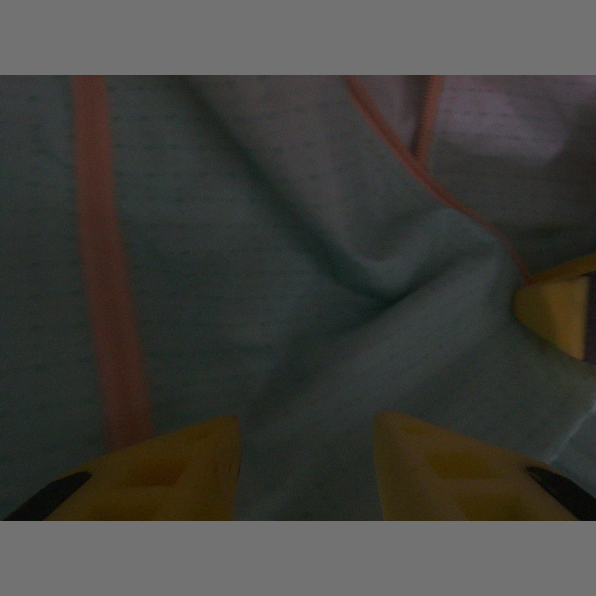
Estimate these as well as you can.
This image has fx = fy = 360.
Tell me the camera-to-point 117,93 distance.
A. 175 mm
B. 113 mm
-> B
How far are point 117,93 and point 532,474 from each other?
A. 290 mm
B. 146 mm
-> B
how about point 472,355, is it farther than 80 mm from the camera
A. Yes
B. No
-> A
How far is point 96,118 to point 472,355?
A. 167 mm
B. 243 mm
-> A
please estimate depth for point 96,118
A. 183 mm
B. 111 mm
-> B
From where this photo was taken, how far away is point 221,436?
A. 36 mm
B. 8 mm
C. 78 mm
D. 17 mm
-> C
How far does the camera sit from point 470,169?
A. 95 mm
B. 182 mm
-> B
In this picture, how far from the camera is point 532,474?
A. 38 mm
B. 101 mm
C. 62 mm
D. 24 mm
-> C
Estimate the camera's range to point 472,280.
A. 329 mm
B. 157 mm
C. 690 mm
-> B
